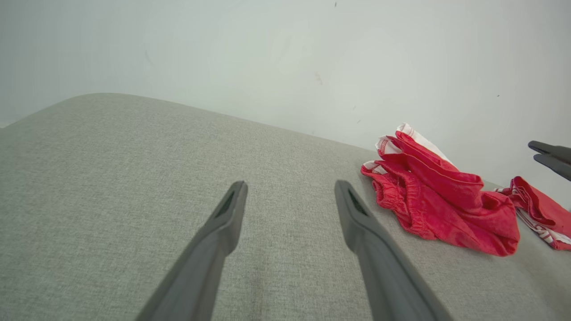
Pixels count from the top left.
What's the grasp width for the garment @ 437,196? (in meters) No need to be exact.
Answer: ~0.09 meters.
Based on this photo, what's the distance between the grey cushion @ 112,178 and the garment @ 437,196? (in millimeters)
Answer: ~352 millimeters.
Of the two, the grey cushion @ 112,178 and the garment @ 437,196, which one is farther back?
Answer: The garment.
